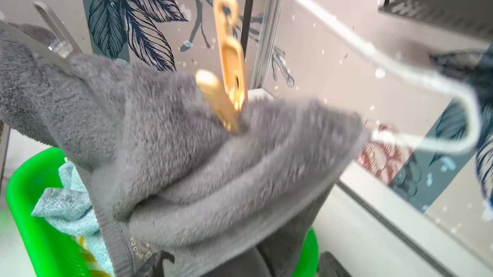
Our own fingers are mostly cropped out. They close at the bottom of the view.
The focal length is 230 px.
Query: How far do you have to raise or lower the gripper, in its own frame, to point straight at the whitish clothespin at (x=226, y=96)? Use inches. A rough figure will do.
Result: For the arm to point straight at the whitish clothespin at (x=226, y=96), its up/down shift in gripper coordinates is 2 in up.
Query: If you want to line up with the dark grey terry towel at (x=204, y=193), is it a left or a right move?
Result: Relative to the gripper, the dark grey terry towel at (x=204, y=193) is on the left.
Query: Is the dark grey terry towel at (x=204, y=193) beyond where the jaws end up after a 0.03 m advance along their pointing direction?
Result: yep
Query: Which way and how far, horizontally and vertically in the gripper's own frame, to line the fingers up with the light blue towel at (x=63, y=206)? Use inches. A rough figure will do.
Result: In the end effector's frame, pointing the fingers straight at the light blue towel at (x=63, y=206) calls for a shift of 8 in to the left and 4 in down.
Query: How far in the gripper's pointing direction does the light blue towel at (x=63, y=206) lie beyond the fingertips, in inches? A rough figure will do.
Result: Moving straight along its axis, the tool tip reaches the level of the light blue towel at (x=63, y=206) after 5 in.
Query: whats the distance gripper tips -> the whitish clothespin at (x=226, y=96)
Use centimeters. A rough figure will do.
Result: The gap between the jaw tips and the whitish clothespin at (x=226, y=96) is about 8 cm.
